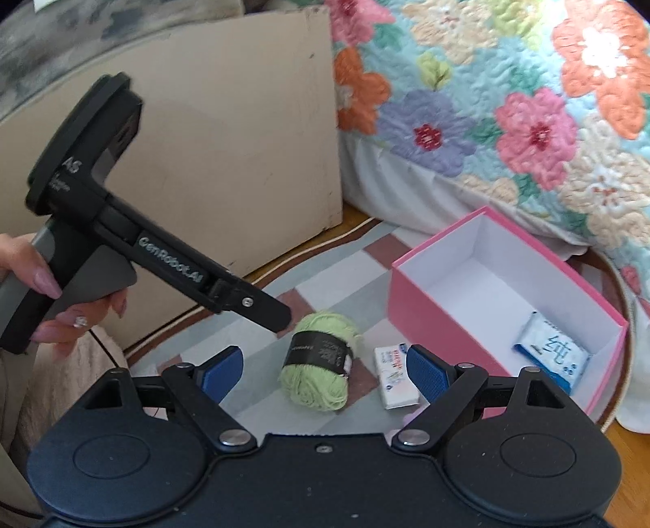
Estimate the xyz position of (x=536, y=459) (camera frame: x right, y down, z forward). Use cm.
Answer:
(4.4, 3.6, 4.2)

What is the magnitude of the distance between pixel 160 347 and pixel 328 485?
0.448 m

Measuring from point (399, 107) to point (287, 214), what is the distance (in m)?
0.251

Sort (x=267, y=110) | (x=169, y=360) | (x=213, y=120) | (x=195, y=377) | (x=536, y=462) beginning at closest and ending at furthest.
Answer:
(x=536, y=462), (x=195, y=377), (x=213, y=120), (x=267, y=110), (x=169, y=360)

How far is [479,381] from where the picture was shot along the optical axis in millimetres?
80

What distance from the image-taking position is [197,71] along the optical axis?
0.254 metres

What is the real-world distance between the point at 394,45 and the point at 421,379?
44.9 centimetres

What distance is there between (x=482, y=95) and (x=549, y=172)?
0.153 metres

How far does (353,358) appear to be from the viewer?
38.4cm

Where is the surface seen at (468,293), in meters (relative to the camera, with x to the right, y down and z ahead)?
(0.225, 0.018, 0.431)

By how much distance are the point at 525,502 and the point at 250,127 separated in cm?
41.2

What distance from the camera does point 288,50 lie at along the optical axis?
0.300 m

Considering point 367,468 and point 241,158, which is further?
point 241,158

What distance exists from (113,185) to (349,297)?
35.8 centimetres

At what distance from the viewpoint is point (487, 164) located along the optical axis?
406 mm

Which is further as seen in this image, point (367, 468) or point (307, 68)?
point (307, 68)

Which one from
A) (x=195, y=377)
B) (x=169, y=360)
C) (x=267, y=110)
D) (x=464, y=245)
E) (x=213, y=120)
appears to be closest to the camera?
(x=195, y=377)

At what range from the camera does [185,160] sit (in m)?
0.317

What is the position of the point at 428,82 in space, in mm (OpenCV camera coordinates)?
(155, -294, 355)

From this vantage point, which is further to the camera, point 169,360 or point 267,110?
point 169,360

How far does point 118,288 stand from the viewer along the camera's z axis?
0.506ft

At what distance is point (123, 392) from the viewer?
0.220 ft

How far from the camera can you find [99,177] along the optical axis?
12.7cm
